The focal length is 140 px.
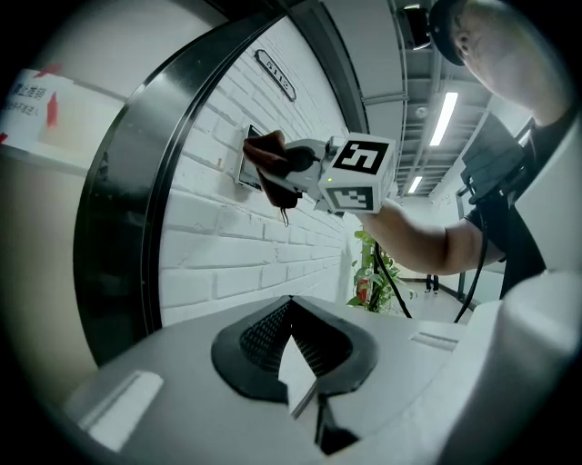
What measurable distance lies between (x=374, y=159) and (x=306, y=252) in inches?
19.01

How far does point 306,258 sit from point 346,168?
482 millimetres

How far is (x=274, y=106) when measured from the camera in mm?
370

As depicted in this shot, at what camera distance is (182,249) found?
19.1 centimetres

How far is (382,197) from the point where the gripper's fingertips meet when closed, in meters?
0.138

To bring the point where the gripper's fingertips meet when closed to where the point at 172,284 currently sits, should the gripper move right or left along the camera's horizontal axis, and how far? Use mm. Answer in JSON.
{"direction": "left", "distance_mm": 200}

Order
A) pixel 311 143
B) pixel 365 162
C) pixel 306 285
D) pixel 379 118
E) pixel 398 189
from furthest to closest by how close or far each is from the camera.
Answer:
pixel 398 189
pixel 379 118
pixel 306 285
pixel 311 143
pixel 365 162

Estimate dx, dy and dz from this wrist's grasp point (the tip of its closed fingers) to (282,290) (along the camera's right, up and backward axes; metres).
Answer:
(-0.037, -0.140, -0.317)

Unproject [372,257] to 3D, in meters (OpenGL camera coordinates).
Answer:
(0.851, -0.277, -1.309)

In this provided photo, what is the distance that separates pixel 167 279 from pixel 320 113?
1.162 m

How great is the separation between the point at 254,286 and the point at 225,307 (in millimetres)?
89

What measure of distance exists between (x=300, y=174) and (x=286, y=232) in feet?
0.877

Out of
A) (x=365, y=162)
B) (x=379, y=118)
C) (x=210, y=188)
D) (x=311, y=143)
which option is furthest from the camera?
(x=379, y=118)

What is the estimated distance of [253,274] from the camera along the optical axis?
324mm

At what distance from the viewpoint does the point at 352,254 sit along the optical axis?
163.1 centimetres

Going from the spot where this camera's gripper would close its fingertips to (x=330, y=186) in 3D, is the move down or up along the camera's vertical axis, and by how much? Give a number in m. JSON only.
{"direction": "up", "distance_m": 0.102}

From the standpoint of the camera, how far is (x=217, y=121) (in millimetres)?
223

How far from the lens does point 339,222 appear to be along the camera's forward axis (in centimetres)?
109.1

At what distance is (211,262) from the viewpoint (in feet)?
0.773

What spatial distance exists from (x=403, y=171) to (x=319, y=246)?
4080 mm

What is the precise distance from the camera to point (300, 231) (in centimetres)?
52.5

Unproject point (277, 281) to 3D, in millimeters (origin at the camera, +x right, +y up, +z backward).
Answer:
(-42, -154, -406)

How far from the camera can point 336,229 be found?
1016 mm

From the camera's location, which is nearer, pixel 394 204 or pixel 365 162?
pixel 365 162

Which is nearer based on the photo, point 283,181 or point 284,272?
point 283,181

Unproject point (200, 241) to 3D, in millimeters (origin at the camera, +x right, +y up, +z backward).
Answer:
(-162, -18, -219)

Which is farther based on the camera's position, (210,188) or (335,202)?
(210,188)
